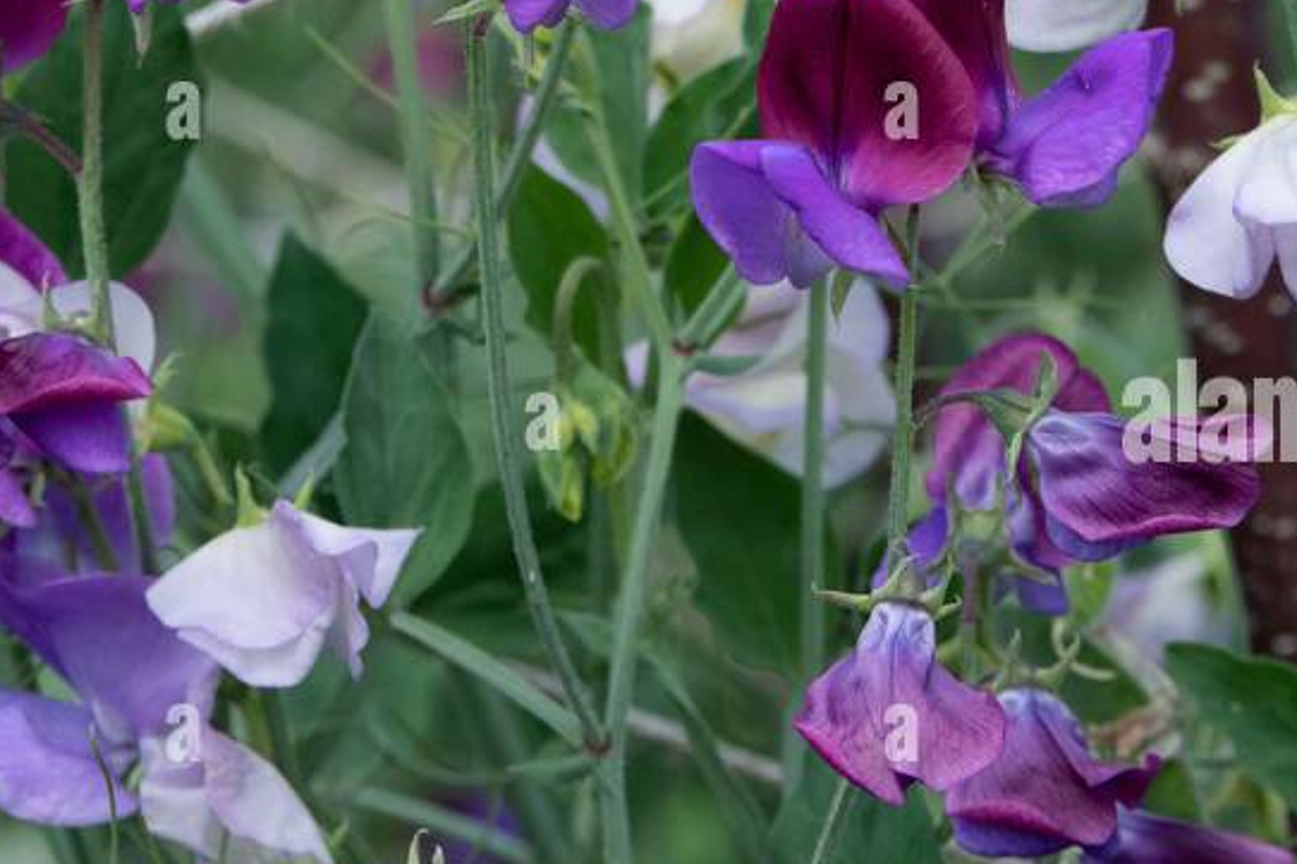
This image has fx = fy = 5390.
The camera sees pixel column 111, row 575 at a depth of sixty-five centimetres.
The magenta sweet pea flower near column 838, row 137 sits sixty-one centimetres from the camera.
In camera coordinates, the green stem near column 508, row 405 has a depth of sixty-three centimetres.
